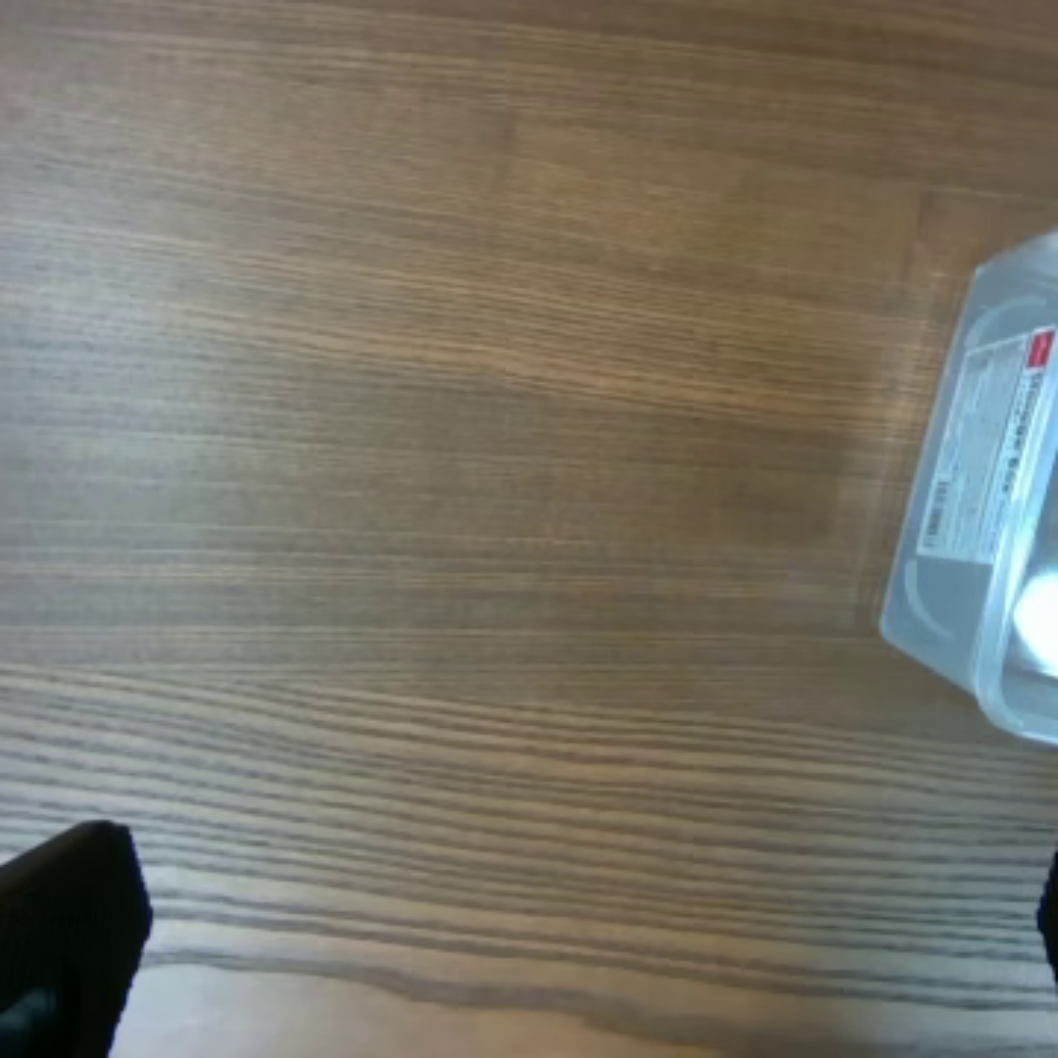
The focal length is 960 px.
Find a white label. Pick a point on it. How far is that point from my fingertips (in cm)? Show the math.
Where the fingertips would meet: at (591, 871), depth ≈ 9.5 cm
White label: at (1000, 371), depth ≈ 32.9 cm
Forward = object depth − fingertip depth = 32.9 − 9.5 = 23.4 cm
Right of the fingertips ≈ 13.9 cm
Down from the fingertips ≈ -9.0 cm
Total distance = √(forward² + right² + down²) = √(23.4² + 13.9² + (-9.0)²) = 28.7 cm
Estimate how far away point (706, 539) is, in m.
0.378
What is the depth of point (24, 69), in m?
0.326
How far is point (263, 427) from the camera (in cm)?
34.8
